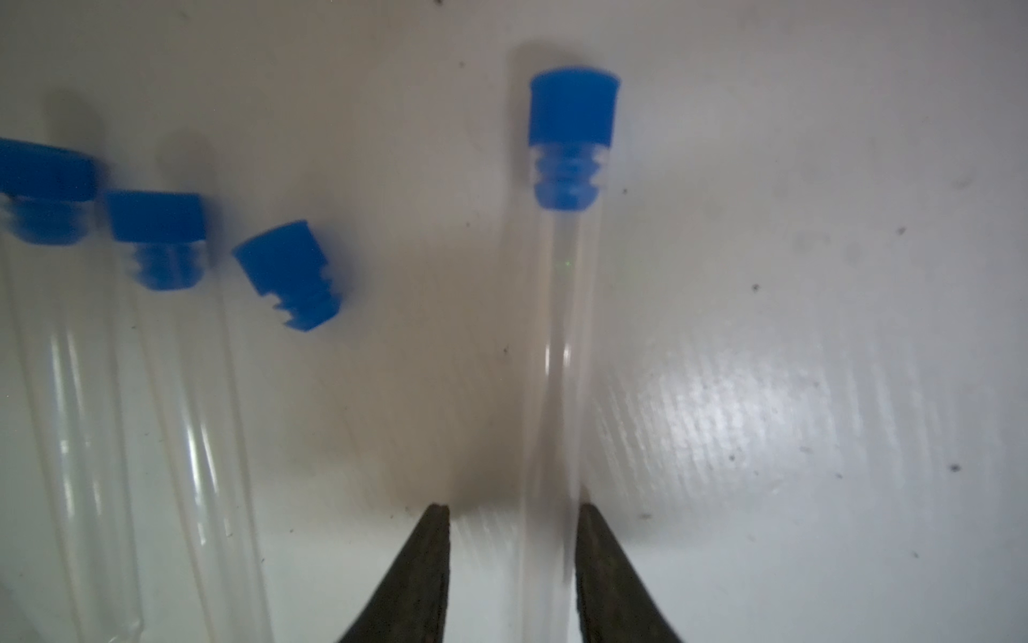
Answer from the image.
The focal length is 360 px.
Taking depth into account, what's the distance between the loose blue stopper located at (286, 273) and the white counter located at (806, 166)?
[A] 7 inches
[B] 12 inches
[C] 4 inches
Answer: C
